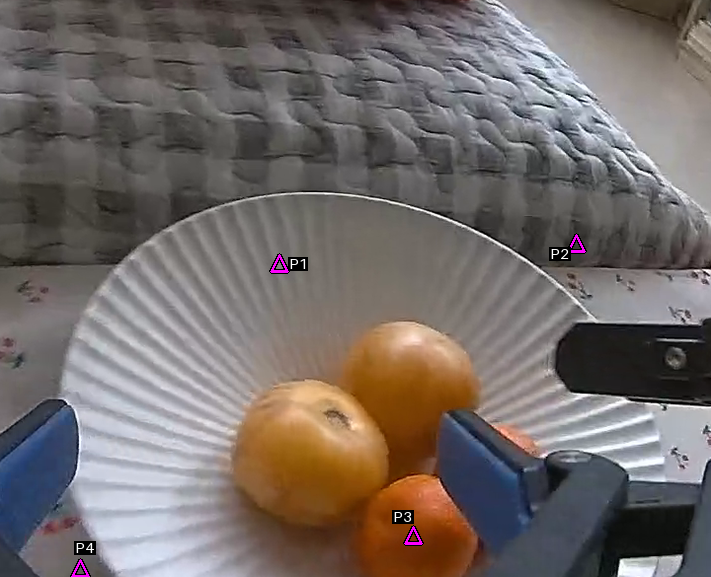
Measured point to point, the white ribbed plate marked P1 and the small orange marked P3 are one hundred twenty-six millimetres apart.
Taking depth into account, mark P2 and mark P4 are two hundred ninety-five millimetres apart.
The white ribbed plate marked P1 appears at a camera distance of two hundred eighty-seven millimetres.
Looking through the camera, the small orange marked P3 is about two hundred one millimetres away.
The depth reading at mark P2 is three hundred eighty-eight millimetres.
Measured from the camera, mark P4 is two hundred nine millimetres away.
